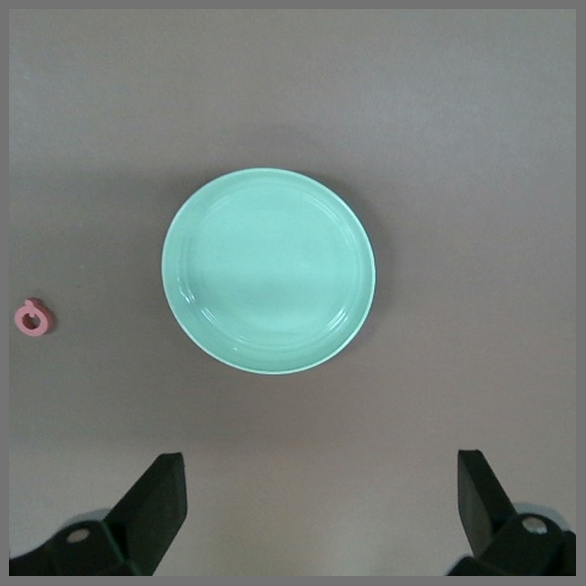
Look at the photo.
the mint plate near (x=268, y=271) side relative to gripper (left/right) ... left
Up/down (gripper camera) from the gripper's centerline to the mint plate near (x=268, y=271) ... up
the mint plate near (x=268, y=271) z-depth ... 450 mm
